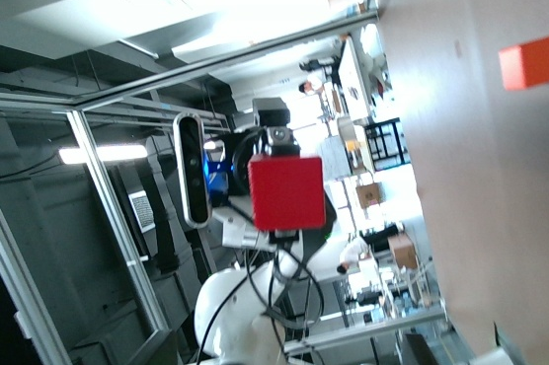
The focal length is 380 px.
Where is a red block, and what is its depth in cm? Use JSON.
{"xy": [536, 62], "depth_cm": 42.1}
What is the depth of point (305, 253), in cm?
45.6
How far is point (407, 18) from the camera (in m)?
0.998
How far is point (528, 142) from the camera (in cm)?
54.5
